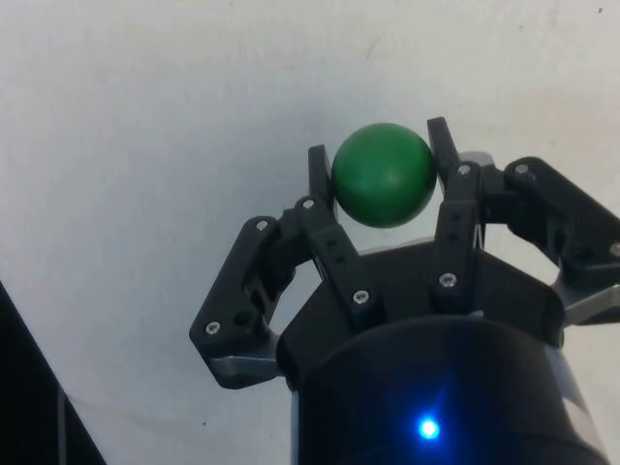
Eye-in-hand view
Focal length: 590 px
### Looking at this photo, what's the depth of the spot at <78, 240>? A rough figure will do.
44 cm

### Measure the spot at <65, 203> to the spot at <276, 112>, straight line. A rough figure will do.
17 cm

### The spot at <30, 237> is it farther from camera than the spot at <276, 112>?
Yes

